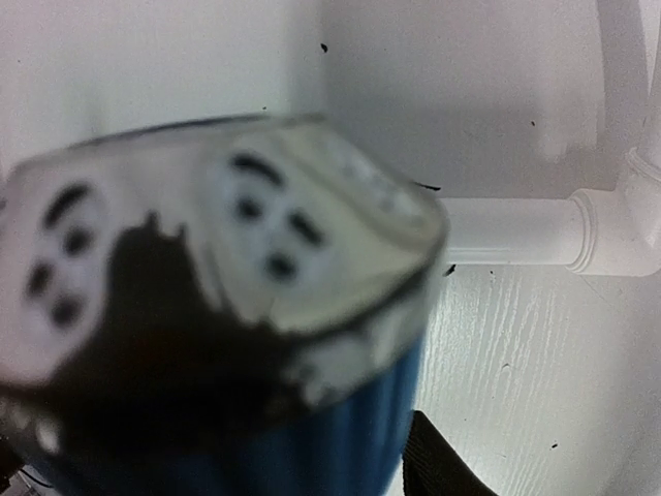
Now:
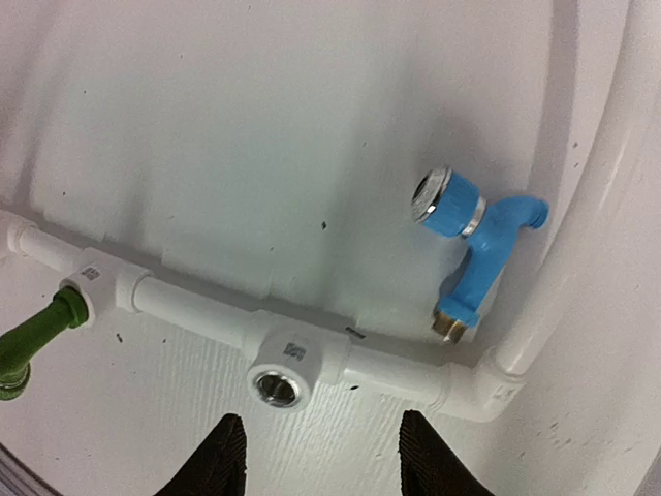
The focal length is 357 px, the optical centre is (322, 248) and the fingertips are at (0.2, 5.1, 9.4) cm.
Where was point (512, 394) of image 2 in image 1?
out of view
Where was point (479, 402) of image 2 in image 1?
[642, 237]
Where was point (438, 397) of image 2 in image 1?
[582, 246]
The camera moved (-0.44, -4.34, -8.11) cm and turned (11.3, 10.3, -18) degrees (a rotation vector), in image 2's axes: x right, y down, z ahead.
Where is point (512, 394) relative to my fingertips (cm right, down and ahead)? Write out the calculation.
Match in image 1: out of view, so can't triangulate
Estimated depth ≈ 17.7 cm
Right of the camera ≈ 11.1 cm
Down from the camera ≈ 8.5 cm
Offset = (right, down, depth) − fingertips = (11.1, 8.5, 17.7) − (0.2, 5.1, 9.4) = (10.9, 3.4, 8.3) cm
Is that point where the fingertips would close? no
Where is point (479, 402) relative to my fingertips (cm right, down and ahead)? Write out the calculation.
Match in image 1: (642, 237)
Lens distortion: too large to triangulate
Estimated depth ≈ 18.9 cm
Right of the camera ≈ 9.5 cm
Down from the camera ≈ 9.3 cm
Offset = (right, down, depth) − fingertips = (9.5, 9.3, 18.9) − (0.2, 5.1, 9.4) = (9.3, 4.2, 9.5) cm
Is that point where the fingertips would close? no
